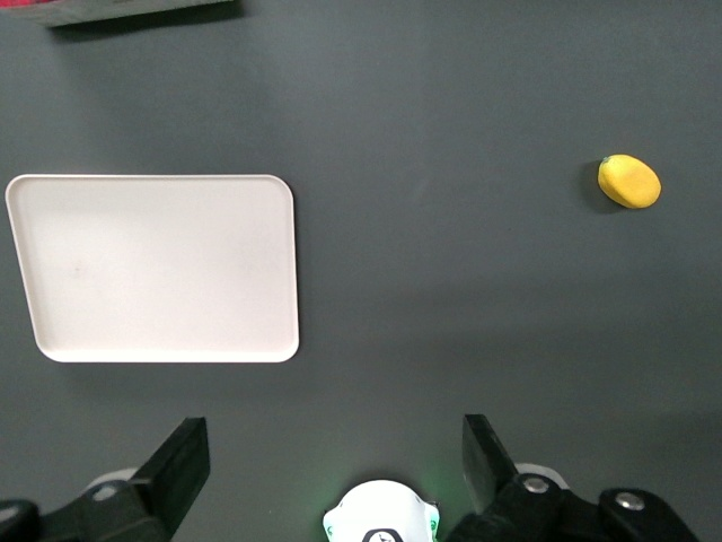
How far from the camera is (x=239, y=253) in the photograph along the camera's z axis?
57.6cm

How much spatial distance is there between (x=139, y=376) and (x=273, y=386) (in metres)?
0.189

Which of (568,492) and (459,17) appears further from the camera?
(459,17)

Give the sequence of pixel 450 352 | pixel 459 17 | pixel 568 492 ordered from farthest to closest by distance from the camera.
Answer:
pixel 450 352 → pixel 459 17 → pixel 568 492

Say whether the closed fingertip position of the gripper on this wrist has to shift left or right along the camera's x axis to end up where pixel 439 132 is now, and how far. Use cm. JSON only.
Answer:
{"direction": "right", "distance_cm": 10.4}

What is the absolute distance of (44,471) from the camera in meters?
0.654

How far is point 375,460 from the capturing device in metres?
0.657

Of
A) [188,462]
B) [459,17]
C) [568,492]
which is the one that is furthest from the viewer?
[459,17]

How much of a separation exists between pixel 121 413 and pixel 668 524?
0.697 m

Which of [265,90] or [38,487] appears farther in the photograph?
[38,487]

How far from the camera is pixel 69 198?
55.6 cm

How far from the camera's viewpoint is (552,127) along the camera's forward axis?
1.754 feet

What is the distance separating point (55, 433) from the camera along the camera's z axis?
2.089 feet

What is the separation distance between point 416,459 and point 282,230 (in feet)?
1.284

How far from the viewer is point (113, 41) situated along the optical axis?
0.508 meters

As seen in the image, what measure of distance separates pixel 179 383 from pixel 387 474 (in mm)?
336

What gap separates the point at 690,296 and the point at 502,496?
0.637 metres

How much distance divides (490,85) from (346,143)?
7.28 inches

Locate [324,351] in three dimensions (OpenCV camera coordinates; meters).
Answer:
(-0.055, 0.104, 0.608)

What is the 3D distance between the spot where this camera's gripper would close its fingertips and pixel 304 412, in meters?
0.498

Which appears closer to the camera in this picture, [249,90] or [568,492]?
[568,492]

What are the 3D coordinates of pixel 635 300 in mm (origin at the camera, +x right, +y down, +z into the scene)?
(368, 32, 589)

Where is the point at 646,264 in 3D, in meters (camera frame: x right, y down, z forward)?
(0.375, -0.016, 0.577)

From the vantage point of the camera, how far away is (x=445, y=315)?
595 millimetres

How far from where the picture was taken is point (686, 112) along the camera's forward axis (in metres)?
0.532

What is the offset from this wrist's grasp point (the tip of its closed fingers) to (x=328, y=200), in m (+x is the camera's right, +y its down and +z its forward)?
(-0.033, -0.149, 0.392)

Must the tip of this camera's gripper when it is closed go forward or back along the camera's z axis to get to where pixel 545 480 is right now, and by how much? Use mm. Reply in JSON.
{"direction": "back", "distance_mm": 59}
